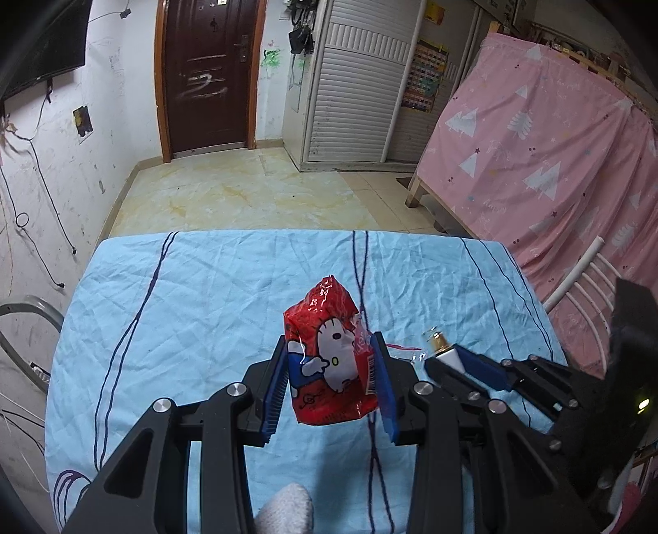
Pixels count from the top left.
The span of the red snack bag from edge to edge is 1.4 in.
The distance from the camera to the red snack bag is 4.0 in.
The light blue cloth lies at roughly 7.5 in from the camera.
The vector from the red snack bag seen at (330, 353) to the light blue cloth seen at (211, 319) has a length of 5.2 in.
